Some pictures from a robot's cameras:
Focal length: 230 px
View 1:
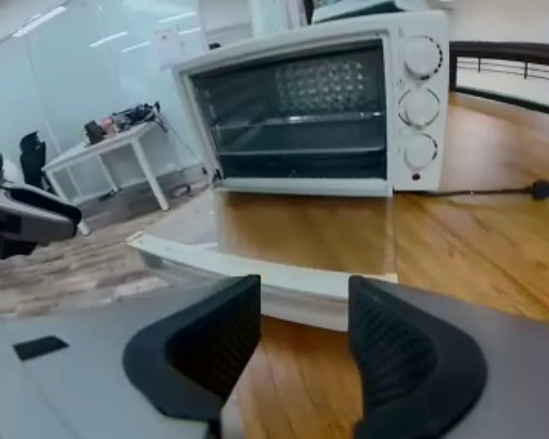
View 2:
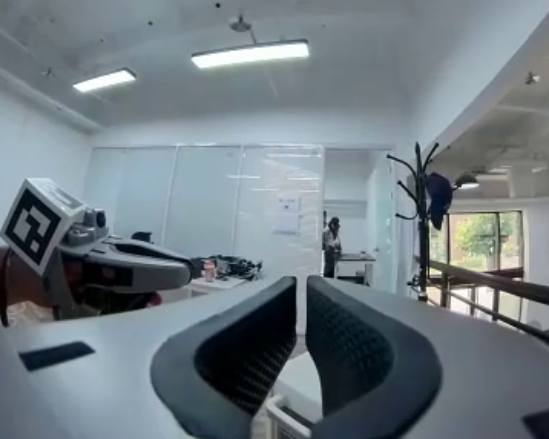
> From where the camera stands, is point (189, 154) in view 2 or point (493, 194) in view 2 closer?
point (189, 154) in view 2
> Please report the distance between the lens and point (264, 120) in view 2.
approx. 290.2 cm
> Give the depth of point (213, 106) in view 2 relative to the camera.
approx. 311.3 cm
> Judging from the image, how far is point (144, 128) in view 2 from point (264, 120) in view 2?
approx. 207.4 cm
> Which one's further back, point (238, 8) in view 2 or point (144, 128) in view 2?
point (144, 128) in view 2
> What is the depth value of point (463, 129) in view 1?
approx. 45.0 cm
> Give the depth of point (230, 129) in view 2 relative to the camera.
approx. 301.3 cm
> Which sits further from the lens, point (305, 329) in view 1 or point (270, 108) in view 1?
point (270, 108) in view 1
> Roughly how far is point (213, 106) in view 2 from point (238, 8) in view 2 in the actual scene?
approx. 144.7 cm
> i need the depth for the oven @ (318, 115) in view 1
approx. 32.8 cm
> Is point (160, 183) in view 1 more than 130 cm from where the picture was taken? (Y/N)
Y
